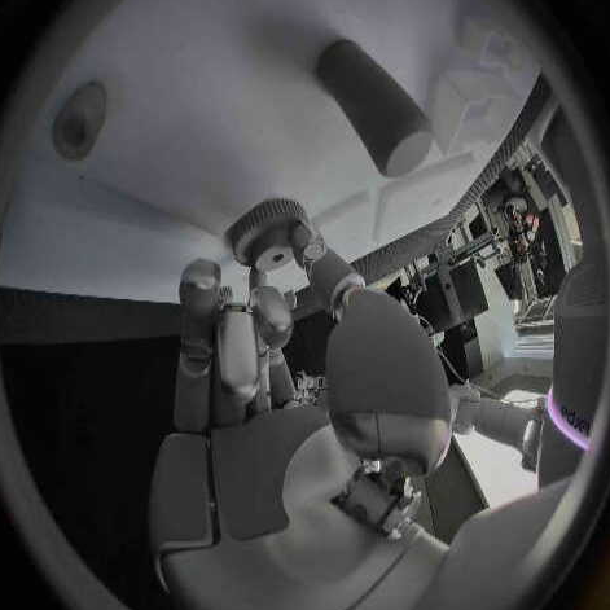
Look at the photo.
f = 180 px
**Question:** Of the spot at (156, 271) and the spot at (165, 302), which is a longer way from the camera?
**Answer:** The spot at (165, 302)

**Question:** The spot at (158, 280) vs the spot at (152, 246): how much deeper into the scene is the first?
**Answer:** 2.9 cm

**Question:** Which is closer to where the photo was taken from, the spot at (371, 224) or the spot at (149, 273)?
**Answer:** The spot at (149, 273)

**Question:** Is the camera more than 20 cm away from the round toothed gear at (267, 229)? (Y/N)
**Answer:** N

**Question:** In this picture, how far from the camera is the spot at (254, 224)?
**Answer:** 9.8 cm

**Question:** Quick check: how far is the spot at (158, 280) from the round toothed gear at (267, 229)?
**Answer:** 9.7 cm

